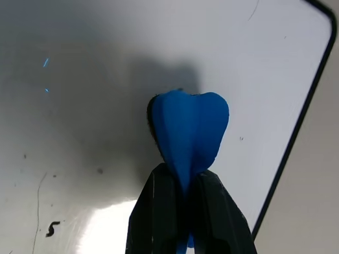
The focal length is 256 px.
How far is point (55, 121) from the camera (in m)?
0.114
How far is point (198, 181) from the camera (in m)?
0.103
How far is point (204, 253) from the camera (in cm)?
8.1
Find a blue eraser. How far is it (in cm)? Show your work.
Pixel: (189, 126)
Opposite edges: (189, 94), (189, 186)
Apparent span = 186 - 94 = 92 px
True span ≈ 3.9 cm
Depth = focal length · true span / apparent span = 256 · 3.9 / 92 = 10.9 cm
